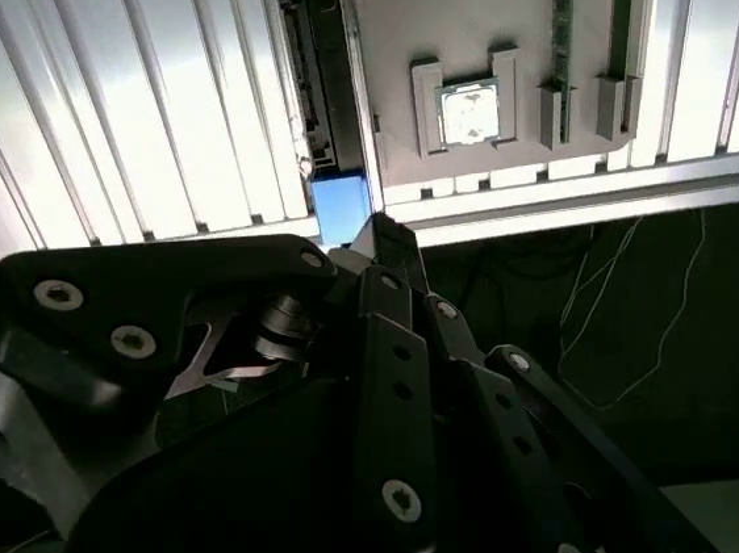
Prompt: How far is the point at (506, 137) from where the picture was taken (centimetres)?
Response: 32.8 centimetres.

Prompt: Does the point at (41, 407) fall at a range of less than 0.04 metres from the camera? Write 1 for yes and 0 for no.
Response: 0

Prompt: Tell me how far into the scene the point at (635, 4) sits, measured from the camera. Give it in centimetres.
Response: Around 29.5 centimetres.

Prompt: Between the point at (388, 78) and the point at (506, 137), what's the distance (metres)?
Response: The distance is about 0.082 metres.

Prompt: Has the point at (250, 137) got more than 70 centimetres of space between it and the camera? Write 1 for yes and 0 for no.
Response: 0

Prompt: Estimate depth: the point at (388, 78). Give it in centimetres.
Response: It's roughly 31.6 centimetres from the lens.

